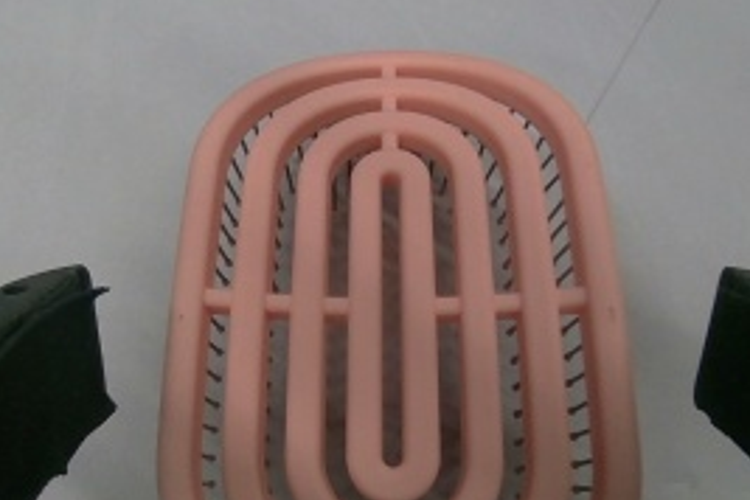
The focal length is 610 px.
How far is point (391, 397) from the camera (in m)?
0.10
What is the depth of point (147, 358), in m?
0.13
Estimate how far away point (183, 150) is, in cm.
15.1
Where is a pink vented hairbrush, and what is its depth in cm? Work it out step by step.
Pixel: (400, 428)
Opposite edges: (172, 330), (625, 330)
Size in pixels = 625 − 172 = 453 px
Actual size ≈ 7.1 cm
Depth = focal length × actual size / size in pixels = 610 × 7.1 / 453 = 9.6 cm
